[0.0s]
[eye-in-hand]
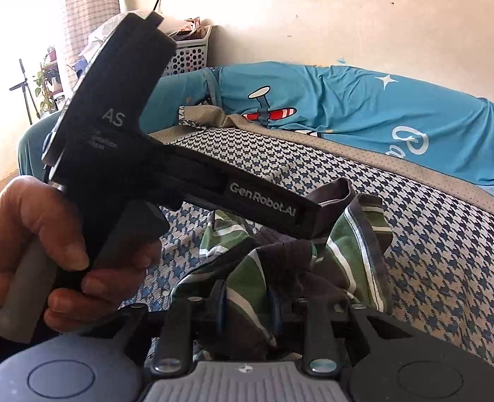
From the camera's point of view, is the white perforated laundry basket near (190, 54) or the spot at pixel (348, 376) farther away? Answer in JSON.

{"result": "white perforated laundry basket near (190, 54)"}

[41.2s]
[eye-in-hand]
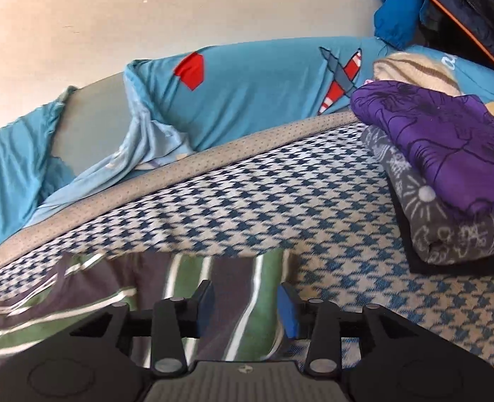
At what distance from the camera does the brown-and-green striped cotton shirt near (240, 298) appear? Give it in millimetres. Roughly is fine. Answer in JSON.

{"result_mm": 206}

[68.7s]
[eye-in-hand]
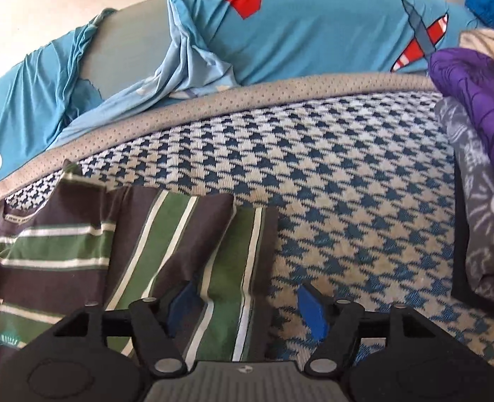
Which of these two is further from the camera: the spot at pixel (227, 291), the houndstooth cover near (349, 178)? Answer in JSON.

{"result": "houndstooth cover near (349, 178)"}

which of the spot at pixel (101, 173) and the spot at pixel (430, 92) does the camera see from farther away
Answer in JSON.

{"result": "spot at pixel (430, 92)"}

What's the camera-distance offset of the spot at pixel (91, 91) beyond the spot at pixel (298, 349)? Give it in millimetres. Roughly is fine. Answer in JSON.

{"result_mm": 152}

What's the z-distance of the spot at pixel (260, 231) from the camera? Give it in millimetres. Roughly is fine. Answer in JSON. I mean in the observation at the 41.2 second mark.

{"result_mm": 271}

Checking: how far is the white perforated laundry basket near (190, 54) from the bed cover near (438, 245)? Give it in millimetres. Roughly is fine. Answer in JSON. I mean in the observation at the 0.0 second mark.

{"result_mm": 863}

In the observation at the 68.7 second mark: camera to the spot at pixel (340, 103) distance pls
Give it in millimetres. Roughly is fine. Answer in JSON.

{"result_mm": 307}

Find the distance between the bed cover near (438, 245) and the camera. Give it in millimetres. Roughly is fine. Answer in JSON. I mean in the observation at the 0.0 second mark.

{"result_mm": 268}

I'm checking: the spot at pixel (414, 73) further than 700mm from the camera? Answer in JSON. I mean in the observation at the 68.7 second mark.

{"result": false}

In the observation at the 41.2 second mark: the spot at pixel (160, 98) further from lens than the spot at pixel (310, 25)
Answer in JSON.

{"result": false}

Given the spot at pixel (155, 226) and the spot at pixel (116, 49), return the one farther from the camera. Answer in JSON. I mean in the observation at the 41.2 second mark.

{"result": "spot at pixel (116, 49)"}

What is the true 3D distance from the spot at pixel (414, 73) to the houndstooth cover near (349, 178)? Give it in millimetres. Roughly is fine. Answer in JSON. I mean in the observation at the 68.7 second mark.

{"result_mm": 298}

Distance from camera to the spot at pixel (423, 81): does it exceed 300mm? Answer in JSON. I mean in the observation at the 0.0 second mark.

{"result": true}

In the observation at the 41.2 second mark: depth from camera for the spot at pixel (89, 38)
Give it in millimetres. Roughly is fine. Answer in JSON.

{"result_mm": 320}

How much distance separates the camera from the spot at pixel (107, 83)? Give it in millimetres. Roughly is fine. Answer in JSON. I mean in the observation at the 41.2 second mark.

{"result_mm": 323}

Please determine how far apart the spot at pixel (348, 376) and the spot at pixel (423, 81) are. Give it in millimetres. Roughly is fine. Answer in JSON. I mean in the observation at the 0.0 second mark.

{"result_mm": 553}

